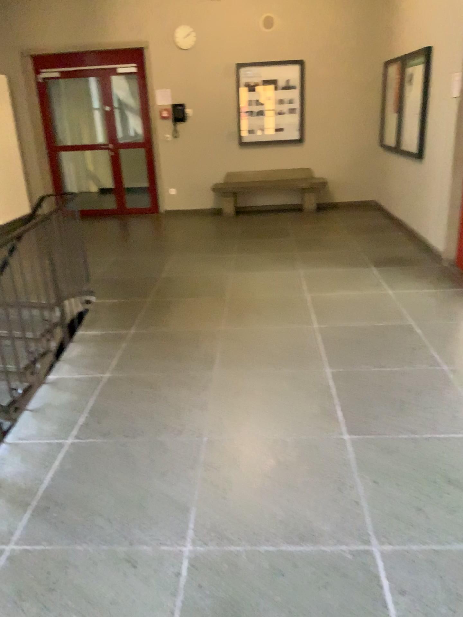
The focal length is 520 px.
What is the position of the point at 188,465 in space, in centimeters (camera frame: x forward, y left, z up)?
(237, 19, -75)

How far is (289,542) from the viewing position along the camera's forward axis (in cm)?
191

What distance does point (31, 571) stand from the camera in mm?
1845

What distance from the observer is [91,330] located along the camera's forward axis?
3883 mm

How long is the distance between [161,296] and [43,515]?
2.53 meters

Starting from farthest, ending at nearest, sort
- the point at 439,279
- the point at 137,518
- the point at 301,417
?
the point at 439,279, the point at 301,417, the point at 137,518

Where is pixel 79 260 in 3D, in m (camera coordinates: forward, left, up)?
(4.07, 1.19, 0.33)

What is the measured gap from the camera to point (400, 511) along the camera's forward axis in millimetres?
2021

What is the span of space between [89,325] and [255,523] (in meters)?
2.39

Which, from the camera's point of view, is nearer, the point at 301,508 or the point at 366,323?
the point at 301,508

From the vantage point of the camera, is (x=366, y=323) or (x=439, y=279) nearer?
(x=366, y=323)

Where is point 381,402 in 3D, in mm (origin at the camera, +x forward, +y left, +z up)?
(2752, -802, -537)

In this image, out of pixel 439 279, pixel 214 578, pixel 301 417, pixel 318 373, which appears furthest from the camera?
pixel 439 279

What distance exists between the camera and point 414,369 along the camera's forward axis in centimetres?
308

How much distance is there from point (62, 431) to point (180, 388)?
27.4 inches

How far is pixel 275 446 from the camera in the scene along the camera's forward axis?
2467 millimetres

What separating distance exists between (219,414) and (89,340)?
1.41m

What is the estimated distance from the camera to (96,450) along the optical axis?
250 cm

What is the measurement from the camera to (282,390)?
2.93 m

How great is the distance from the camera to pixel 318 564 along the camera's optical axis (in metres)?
1.81

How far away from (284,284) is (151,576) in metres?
3.11

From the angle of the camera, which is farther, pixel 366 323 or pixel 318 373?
pixel 366 323

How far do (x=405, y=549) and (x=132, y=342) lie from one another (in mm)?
2303
